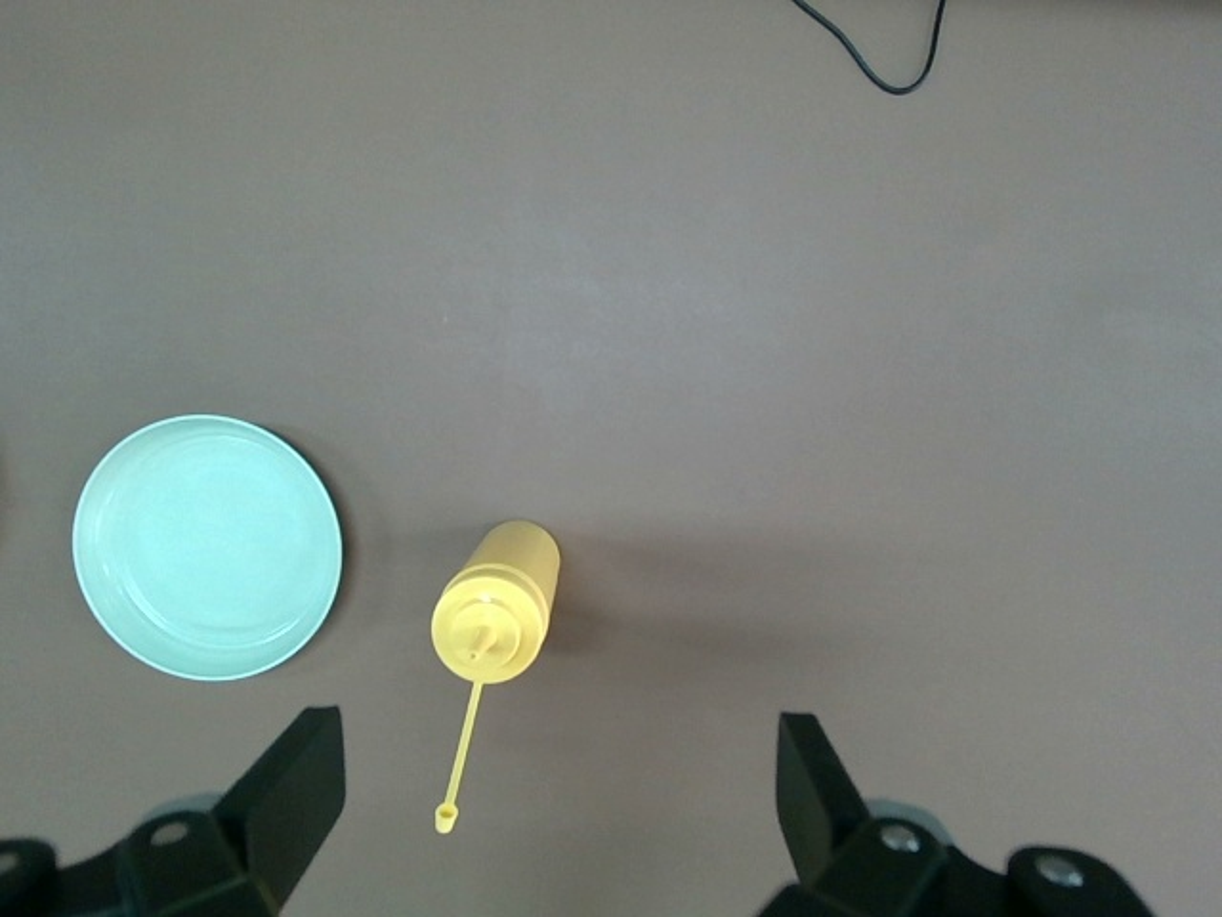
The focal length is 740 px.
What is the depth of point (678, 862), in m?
0.58
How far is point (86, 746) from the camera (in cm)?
58.0
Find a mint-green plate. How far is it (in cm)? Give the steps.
Pixel: (205, 533)
Edge pixels: (111, 451), (303, 643)
Apparent size = sqrt((303 - 111)^2 + (643 - 451)^2) = 272 px
True size: about 19.9 cm
Distance from the camera = focal length * true size / apparent size = 740 * 19.9 / 272 = 54.1 cm
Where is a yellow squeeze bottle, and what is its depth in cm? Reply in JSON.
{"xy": [493, 610], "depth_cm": 38.9}
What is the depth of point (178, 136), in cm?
54.2
